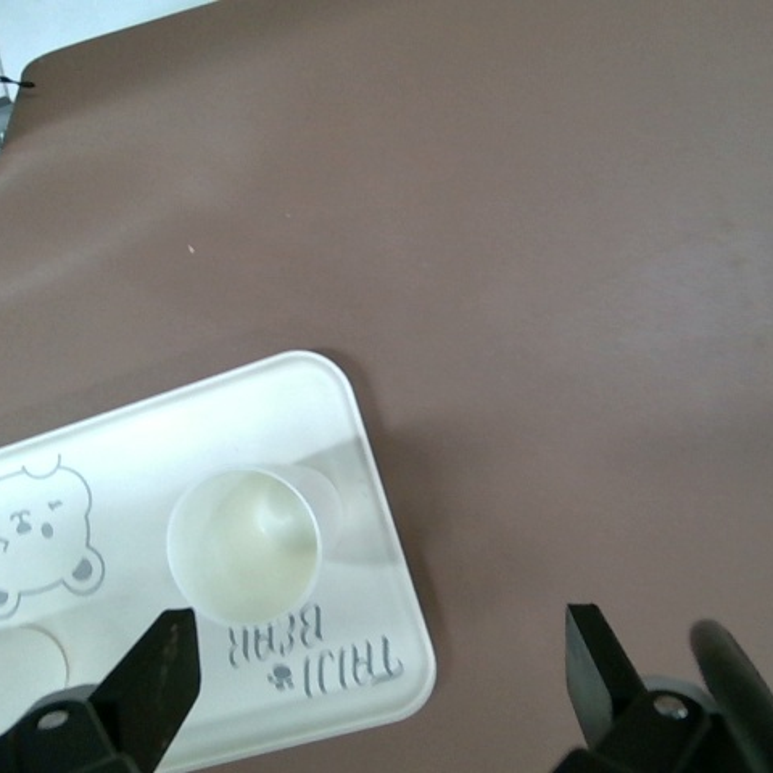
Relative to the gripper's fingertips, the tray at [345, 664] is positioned 33 millimeters left, 127 millimeters down and 192 millimeters forward.
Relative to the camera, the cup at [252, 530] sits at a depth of 376 millimeters.
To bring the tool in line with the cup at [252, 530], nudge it left.
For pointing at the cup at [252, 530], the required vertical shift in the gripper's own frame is down.
